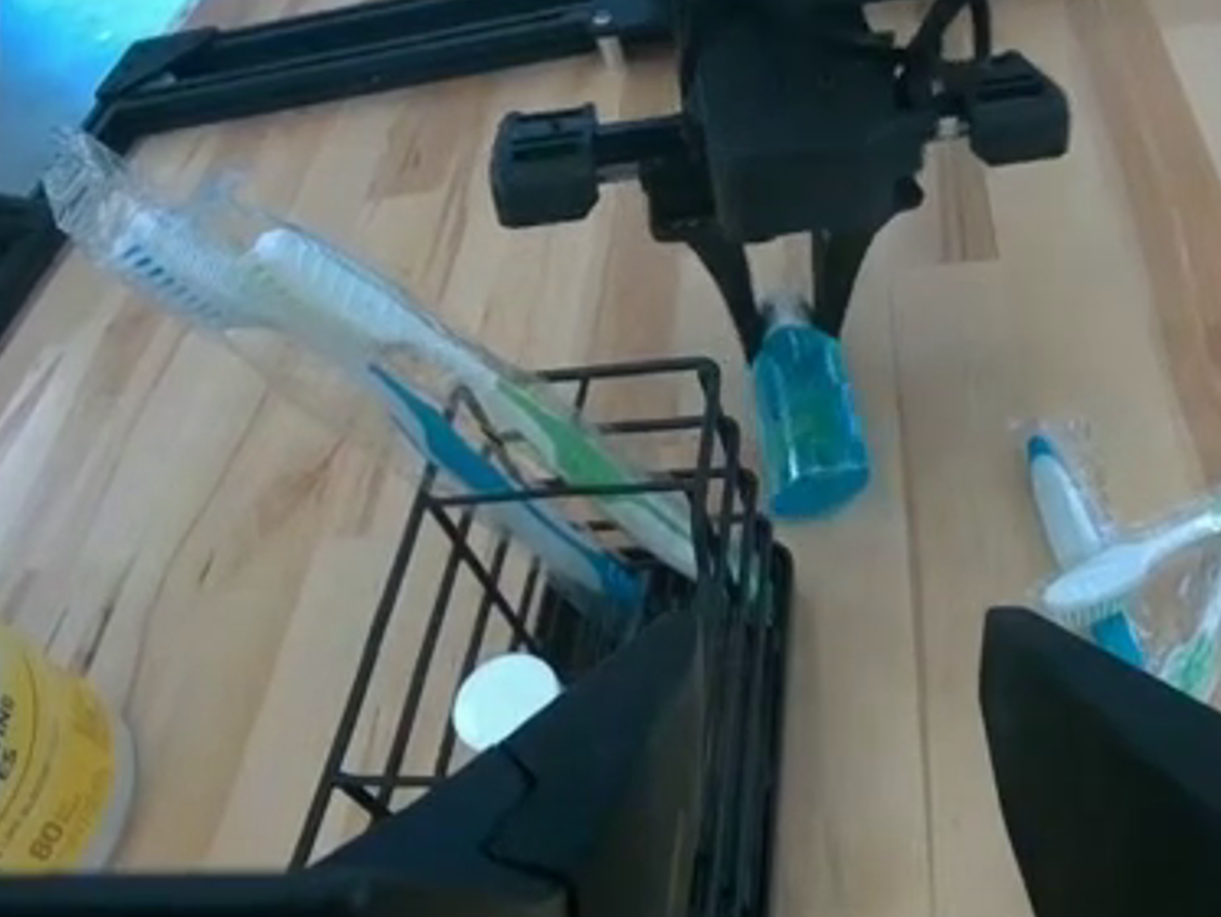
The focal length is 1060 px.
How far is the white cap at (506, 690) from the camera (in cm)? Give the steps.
True span ≈ 2.1 cm
Edge pixels: (457, 729), (542, 662)
Apparent span = sqrt((542 - 457)^2 + (729 - 662)^2) = 108 px
Distance from the camera = focal length * true span / apparent span = 1060 * 2.1 / 108 = 20.6 cm
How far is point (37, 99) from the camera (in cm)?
265.1
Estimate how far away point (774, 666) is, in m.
0.312
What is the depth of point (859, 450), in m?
0.339
